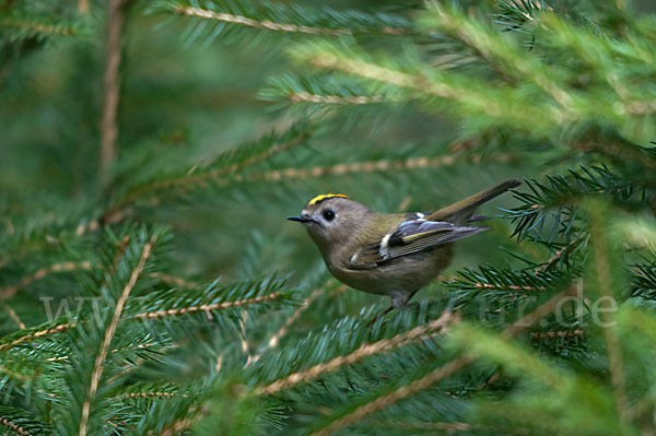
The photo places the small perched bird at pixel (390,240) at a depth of 41.9 centimeters.
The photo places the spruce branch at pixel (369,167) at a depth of 40.7 centimeters.
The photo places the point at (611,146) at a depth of 28.3 centimeters.
